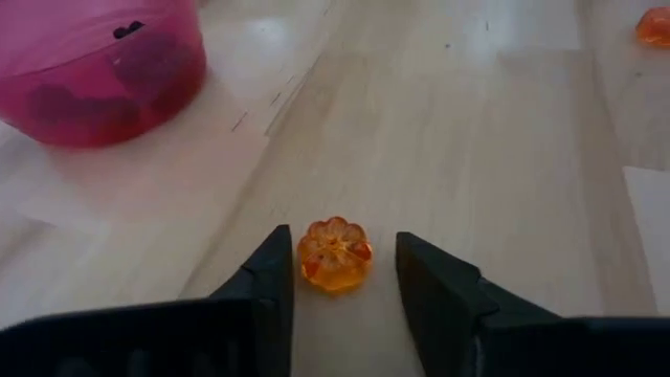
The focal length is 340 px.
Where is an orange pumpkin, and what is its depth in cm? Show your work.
Position in the image: (334, 253)
Edge pixels: (325, 220), (344, 293)
Size in pixels = √((344 − 325)² + (293 − 220)²) = 75 px
True size ≈ 2.4 cm
Depth = focal length × true size ÷ size in pixels = 340 × 2.4 ÷ 75 = 10.9 cm
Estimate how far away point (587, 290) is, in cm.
10.3
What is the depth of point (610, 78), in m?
0.164
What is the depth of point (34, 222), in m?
0.141
